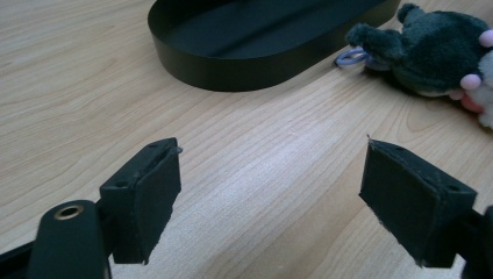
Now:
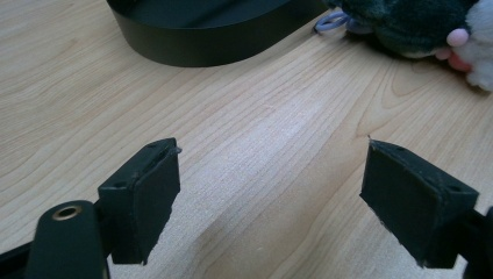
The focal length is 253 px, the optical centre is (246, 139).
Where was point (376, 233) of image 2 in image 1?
[390, 260]
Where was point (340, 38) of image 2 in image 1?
[358, 73]
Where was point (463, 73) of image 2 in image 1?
[475, 114]
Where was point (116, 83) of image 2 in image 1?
[151, 101]
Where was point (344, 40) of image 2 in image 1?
[363, 74]
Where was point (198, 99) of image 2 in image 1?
[226, 122]
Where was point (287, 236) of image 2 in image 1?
[306, 257]
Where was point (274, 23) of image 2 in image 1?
[299, 57]
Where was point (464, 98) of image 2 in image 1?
[476, 137]
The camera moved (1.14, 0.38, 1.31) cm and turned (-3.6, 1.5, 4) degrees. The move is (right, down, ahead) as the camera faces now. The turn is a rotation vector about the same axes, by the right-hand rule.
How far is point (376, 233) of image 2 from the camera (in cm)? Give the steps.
Match in image 1: (390, 260)
Lens distortion: small
Corrected for the turn = (390, 260) rotated by (3.6, -1.5, -4) degrees = (385, 230)
Parallax in x = 385 - 376 = 9 px, too small to triangulate
Depth ≈ 11.6 cm
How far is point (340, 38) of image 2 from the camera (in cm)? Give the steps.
Match in image 1: (358, 73)
Lens distortion: small
Corrected for the turn = (358, 73) rotated by (3.6, -1.5, -4) degrees = (347, 49)
Parallax in y = 49 - 38 = 11 px
Pixels from centre = 49 - 139 = -90 px
Depth = (focal length * move down - pixels from centre * move ahead) / parallax = (253 * 0.38 - (-90) * 1.31) / 11 = (96.14 - (-117.9)) / 11 = 214.04 / 11 = 19.5 cm
